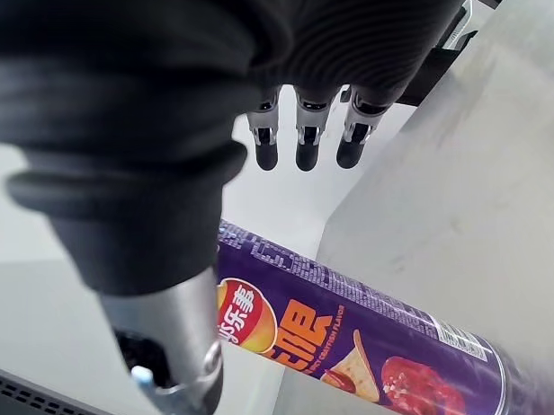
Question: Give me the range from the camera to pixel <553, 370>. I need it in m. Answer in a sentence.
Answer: The depth is 0.160 m.

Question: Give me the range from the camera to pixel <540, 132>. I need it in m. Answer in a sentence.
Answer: The depth is 0.242 m.

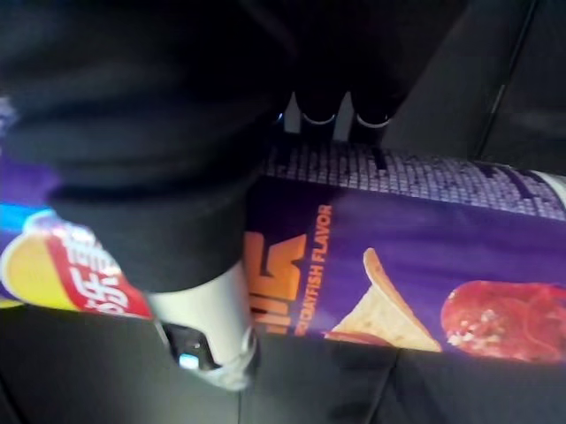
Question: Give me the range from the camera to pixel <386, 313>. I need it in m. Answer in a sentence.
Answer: The depth is 0.084 m.

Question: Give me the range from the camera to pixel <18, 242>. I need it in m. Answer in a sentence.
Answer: The depth is 0.074 m.

